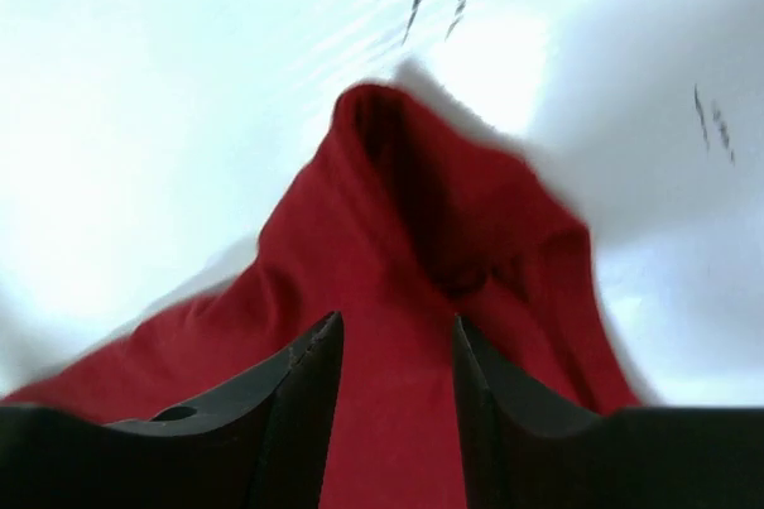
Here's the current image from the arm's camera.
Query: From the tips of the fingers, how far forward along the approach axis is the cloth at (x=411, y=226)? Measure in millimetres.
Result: 35 millimetres
